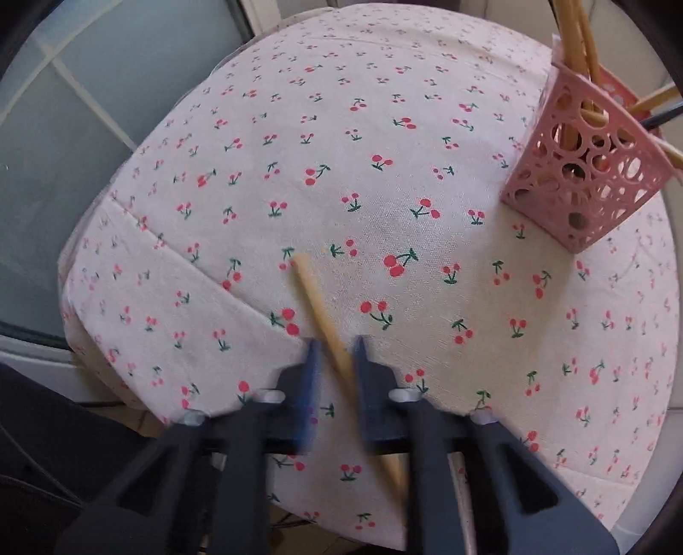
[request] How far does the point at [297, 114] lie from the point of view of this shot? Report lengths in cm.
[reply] Looks like 17.4 cm.
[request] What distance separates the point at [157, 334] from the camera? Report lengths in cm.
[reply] Depth: 13.9 cm.
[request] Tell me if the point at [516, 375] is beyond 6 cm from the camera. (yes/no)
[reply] yes
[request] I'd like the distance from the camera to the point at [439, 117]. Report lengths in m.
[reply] 0.157 m.
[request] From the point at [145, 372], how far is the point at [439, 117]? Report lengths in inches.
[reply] Around 10.8 in.
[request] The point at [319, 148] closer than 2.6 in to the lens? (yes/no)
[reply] no
